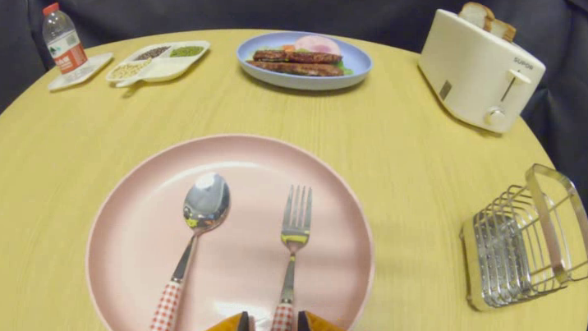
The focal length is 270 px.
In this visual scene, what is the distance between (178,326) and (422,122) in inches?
13.88

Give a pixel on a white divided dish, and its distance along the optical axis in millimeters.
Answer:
[159,60], 359 millimeters

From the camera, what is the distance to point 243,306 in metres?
0.142

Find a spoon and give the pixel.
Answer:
(199, 210)

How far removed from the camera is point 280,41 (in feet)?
1.384

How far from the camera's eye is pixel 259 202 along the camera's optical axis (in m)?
0.200

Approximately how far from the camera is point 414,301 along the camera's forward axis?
154mm

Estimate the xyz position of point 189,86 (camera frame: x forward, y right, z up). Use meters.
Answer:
(0.327, -0.139, 0.128)

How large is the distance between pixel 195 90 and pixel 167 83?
5.9 cm

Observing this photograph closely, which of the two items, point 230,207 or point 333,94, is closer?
point 230,207

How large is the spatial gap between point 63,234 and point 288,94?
307 mm

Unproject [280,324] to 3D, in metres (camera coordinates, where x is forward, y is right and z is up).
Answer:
(0.125, -0.007, -0.103)

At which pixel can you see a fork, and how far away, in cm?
(294, 227), 18.6 cm

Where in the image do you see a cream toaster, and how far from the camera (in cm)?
(480, 71), 25.5 cm

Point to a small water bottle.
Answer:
[63, 42]

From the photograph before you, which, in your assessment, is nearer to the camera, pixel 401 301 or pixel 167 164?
pixel 401 301

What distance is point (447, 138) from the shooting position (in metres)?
0.295

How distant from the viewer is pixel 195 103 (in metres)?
0.300

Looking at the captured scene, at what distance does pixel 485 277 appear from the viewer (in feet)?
0.481

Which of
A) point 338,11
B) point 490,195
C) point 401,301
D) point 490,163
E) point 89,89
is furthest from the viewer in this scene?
point 338,11

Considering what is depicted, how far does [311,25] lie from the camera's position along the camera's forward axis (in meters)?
0.614

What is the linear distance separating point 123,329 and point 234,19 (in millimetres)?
754

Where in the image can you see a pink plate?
(132, 244)
